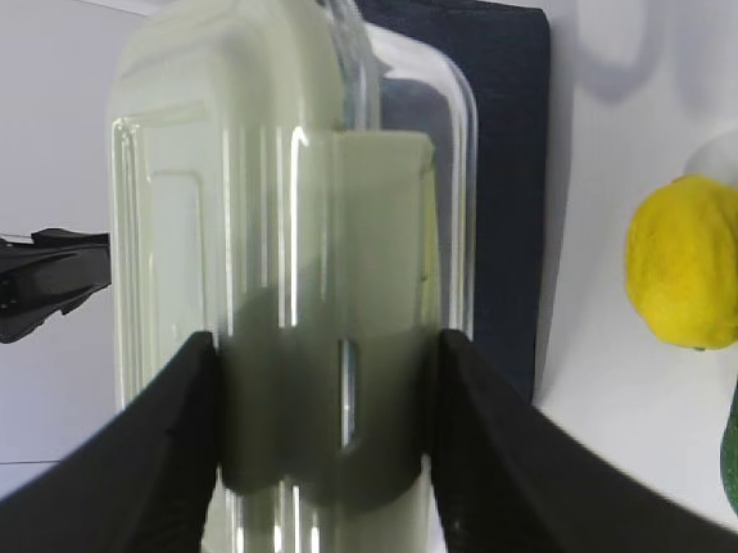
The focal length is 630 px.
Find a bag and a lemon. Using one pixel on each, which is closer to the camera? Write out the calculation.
Bag: at (507, 146), depth ≈ 32.8 cm
Lemon: at (686, 263), depth ≈ 23.7 cm
Compare the depths: 23.7 < 32.8
Answer: lemon
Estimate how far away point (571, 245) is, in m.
0.343
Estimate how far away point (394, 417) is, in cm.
10.2
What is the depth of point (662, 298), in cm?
24.5
